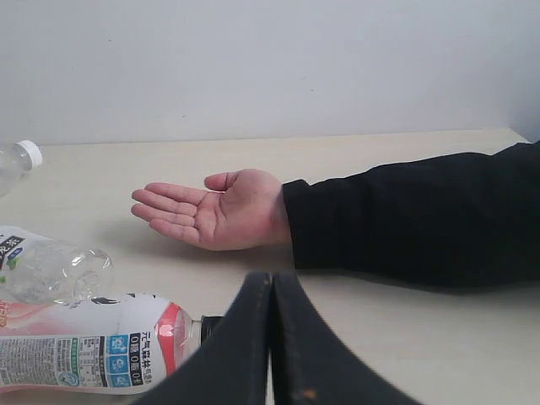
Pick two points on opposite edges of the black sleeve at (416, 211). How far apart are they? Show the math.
Actual size ≈ 10.8 cm
Opposite edges: (410, 163), (425, 284)
Size in pixels = √((425 - 410)² + (284 - 163)²) = 122 px
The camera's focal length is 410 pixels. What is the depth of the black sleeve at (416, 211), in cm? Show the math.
Depth = focal length · actual size / size in pixels = 410 · 10.8 / 122 = 36.3 cm
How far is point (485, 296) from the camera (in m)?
0.39
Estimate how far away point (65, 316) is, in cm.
26.1
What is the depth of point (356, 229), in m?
0.36
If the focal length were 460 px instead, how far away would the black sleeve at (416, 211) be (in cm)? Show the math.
Depth = focal length · actual size / size in pixels = 460 · 10.8 / 122 = 40.7 cm
